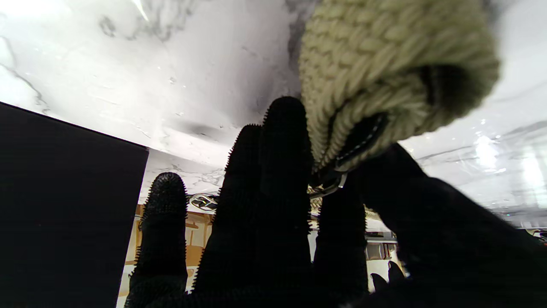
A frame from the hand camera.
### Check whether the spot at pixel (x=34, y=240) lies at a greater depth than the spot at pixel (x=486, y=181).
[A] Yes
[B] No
[B] No

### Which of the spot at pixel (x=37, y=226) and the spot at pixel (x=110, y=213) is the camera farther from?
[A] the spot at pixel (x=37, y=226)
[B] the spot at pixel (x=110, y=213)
[B] the spot at pixel (x=110, y=213)

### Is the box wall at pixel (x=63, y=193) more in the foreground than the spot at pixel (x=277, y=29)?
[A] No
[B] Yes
[A] No

